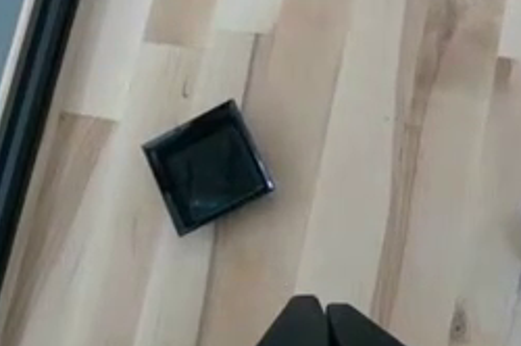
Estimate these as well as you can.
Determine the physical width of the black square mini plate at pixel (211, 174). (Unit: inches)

around 2.4 inches

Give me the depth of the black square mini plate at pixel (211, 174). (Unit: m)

around 0.399 meters

